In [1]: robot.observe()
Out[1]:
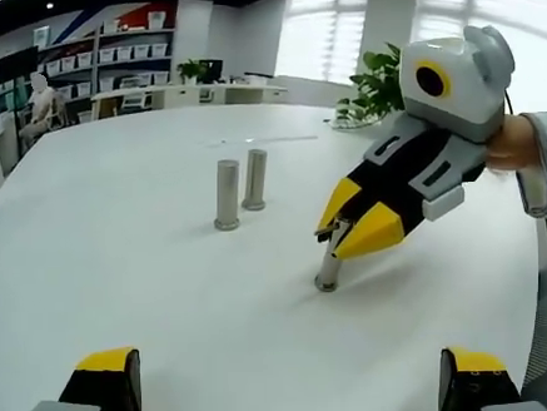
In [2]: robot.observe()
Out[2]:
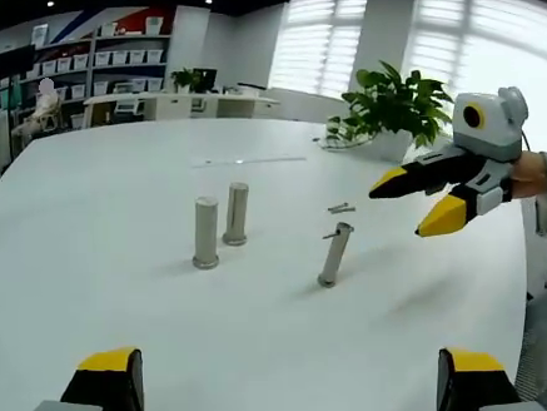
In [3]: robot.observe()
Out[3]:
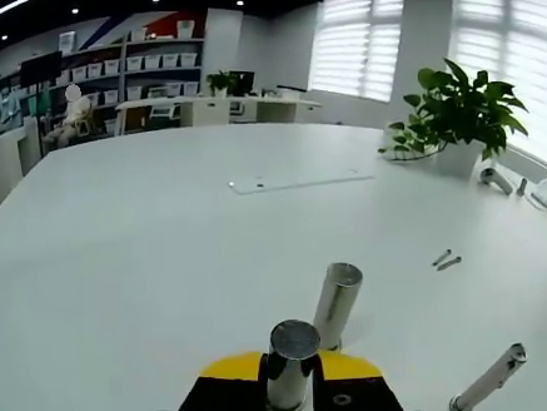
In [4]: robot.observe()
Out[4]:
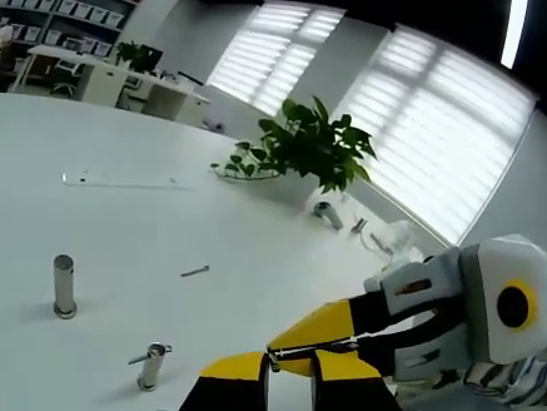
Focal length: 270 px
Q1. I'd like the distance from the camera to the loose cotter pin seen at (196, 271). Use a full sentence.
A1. Along the camera's viewing axis, the loose cotter pin seen at (196, 271) is 0.36 m out.

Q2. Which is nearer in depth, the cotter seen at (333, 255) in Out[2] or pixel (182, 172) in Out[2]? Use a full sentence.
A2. Of the cotter seen at (333, 255) in Out[2] and pixel (182, 172) in Out[2], the one in front from the camera's view is the cotter seen at (333, 255) in Out[2].

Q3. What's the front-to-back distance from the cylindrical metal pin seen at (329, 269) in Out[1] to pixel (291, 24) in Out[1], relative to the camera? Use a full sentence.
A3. Depth-wise, pixel (291, 24) in Out[1] exceeds the cylindrical metal pin seen at (329, 269) in Out[1] by 3.44 m.

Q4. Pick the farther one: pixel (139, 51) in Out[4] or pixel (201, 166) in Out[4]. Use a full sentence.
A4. Comparing pixel (139, 51) in Out[4] with pixel (201, 166) in Out[4], the object at greater depth is pixel (139, 51) in Out[4].

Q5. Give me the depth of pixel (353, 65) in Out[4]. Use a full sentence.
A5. Pixel (353, 65) in Out[4] has a depth from the camera of 2.60 m.

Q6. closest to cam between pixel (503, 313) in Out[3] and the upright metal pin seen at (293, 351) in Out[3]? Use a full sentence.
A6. Out of pixel (503, 313) in Out[3] and the upright metal pin seen at (293, 351) in Out[3], closest to the camera is the upright metal pin seen at (293, 351) in Out[3].

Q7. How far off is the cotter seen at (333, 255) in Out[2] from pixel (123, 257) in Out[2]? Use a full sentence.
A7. The Euclidean distance from pixel (123, 257) in Out[2] to the cotter seen at (333, 255) in Out[2] measures 0.20 m.

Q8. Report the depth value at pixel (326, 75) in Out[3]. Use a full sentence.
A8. The z-distance from the camera to pixel (326, 75) in Out[3] is 3.67 m.

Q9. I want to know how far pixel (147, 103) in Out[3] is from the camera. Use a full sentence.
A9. From the lens, pixel (147, 103) in Out[3] is about 2.57 m away.

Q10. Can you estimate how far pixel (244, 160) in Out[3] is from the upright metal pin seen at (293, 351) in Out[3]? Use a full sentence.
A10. A string stretched from the upright metal pin seen at (293, 351) in Out[3] to pixel (244, 160) in Out[3] would measure 0.46 m.

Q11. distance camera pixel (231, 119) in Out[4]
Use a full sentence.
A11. Pixel (231, 119) in Out[4] lies at roughly 3.50 m from the camera.

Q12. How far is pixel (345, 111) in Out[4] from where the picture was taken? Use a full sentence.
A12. Relative to the camera, pixel (345, 111) in Out[4] sits at a depth of 2.64 m.

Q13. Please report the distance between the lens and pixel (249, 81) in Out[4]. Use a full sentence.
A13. Looking through the camera, pixel (249, 81) in Out[4] is about 3.48 m away.

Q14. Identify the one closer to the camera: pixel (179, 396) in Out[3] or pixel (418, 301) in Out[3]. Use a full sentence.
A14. Comparing pixel (179, 396) in Out[3] with pixel (418, 301) in Out[3], the nearer to the camera is pixel (179, 396) in Out[3].

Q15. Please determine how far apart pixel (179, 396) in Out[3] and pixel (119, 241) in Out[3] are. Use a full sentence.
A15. The distance separating pixel (179, 396) in Out[3] and pixel (119, 241) in Out[3] is roughly 0.18 m.

